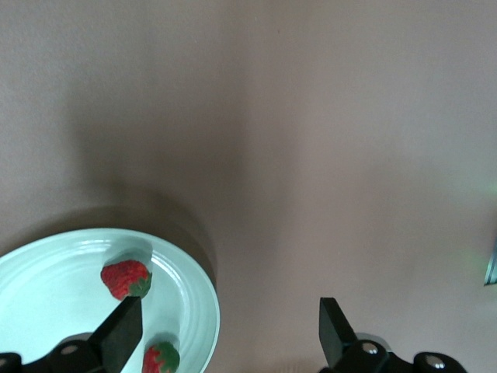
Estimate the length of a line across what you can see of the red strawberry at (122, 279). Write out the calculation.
Actual size: about 3.5 cm
Opposite edges: (103, 281), (150, 278)
Size in pixels = sqrt((150 - 103)^2 + (281 - 278)^2) = 47 px
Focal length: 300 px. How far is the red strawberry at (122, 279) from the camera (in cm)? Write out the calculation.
Depth = focal length * actual size / size in pixels = 300 * 3.5 / 47 = 22.3 cm
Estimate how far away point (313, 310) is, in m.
0.354
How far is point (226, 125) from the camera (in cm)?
25.9
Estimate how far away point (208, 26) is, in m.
0.234
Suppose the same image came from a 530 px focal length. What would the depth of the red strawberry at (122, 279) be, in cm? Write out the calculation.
Depth = focal length * actual size / size in pixels = 530 * 3.5 / 47 = 39.5 cm
